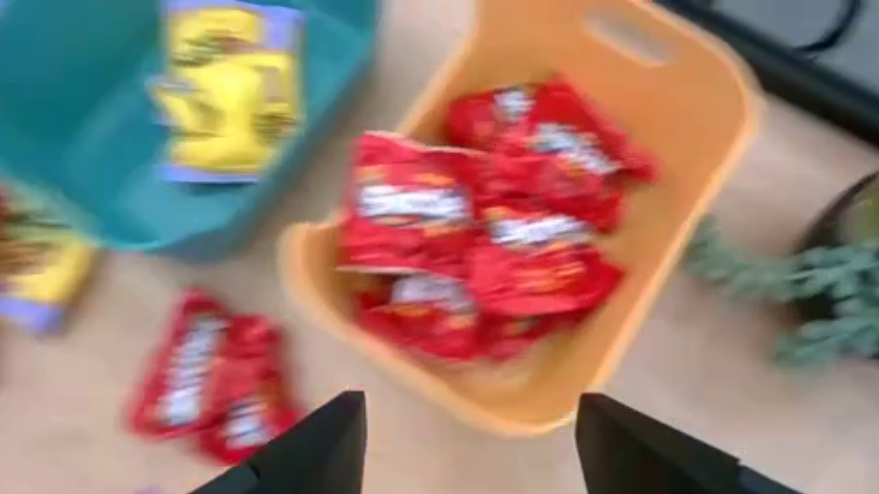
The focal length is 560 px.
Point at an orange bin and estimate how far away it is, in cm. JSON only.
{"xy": [677, 119], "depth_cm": 28.6}
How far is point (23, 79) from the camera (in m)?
0.280
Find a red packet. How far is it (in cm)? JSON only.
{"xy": [205, 378], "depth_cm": 28.0}
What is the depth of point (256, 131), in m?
0.311
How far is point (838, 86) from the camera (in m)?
0.317
